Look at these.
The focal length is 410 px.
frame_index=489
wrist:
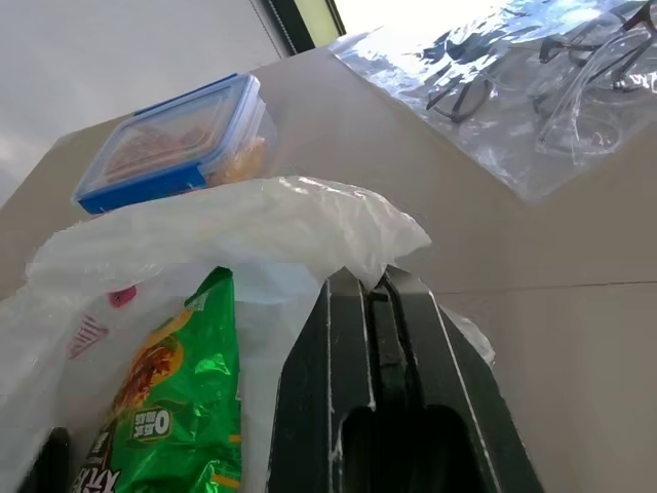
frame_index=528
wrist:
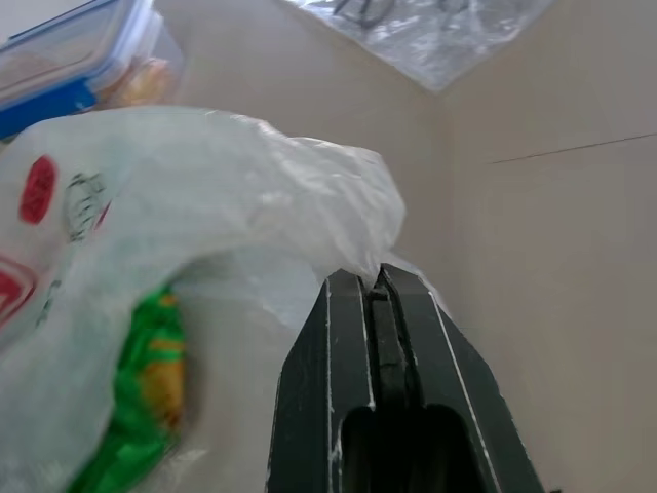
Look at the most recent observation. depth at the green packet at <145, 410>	157 mm
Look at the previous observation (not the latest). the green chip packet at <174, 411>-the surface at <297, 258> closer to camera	The surface at <297, 258>
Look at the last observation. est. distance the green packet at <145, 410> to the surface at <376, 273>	123 mm
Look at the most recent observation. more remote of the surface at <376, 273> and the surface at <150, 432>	The surface at <150, 432>
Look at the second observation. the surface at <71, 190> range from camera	188 mm
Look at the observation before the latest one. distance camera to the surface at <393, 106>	376 mm
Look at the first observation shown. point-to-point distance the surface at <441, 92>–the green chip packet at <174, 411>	319 mm
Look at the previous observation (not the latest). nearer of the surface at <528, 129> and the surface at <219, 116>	The surface at <528, 129>
